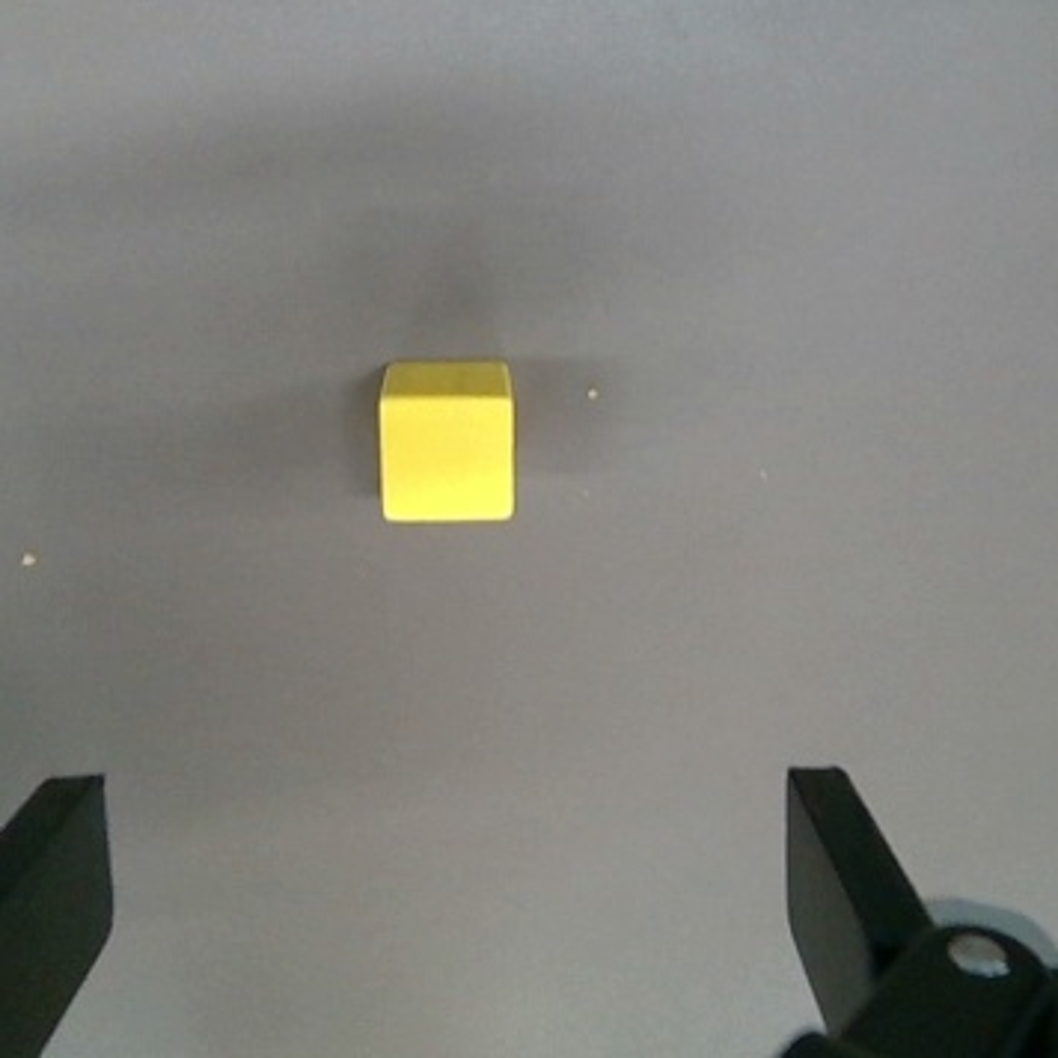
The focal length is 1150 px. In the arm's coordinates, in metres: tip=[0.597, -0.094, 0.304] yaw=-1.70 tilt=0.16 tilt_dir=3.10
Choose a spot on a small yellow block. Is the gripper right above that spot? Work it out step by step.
Small yellow block: at (447, 414)
Going straight down, the gripper lands at: (476, 311)
Gap right in the image ~ -0.012 m
Gap up in the image ~ -0.028 m
Image right, in the arm's axes = (cos(yaw), sin(yaw)) = (cos(-1.70), sin(-1.70)) = (-0.129, -0.992)
Image up, in the arm's axes = (-sin(yaw), cos(yaw)) = (0.992, -0.129)
Move = gap right * image right + gap up * image up = -0.012 * (-0.129, -0.992) + (-0.028) * (0.992, -0.129) = (-0.026, 0.016) m
New position = tip + move = (0.597, -0.094) + (-0.026, 0.016) = (0.571, -0.078) m
Distance to move = sqrt((-0.026)**2 + 0.016**2) = 0.031 m
Lined up (within 0.02 m)? 0.031 >= 0.02, so no
